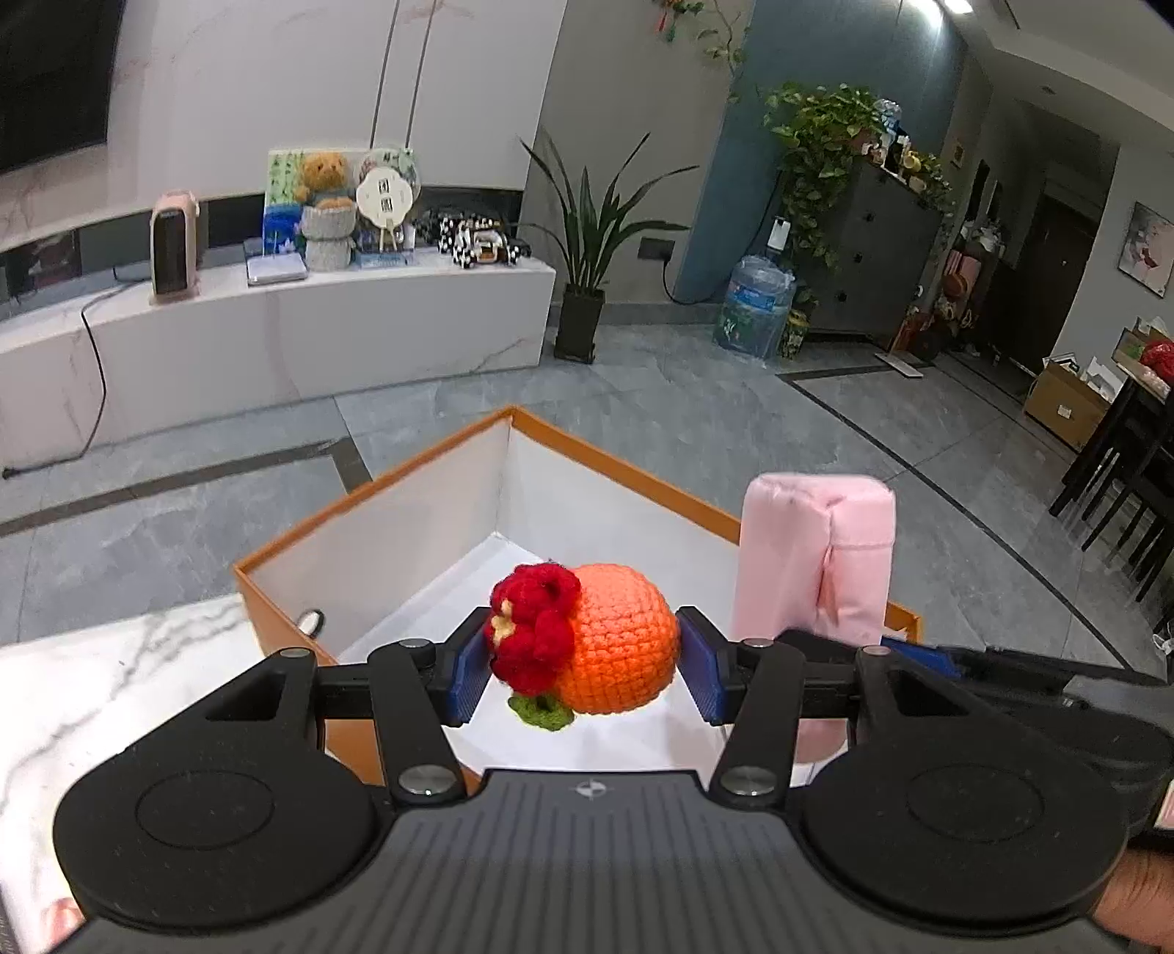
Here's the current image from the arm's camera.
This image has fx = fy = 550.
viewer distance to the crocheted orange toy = 12 centimeters.
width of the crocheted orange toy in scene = 4 centimeters.
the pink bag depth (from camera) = 16 centimeters.
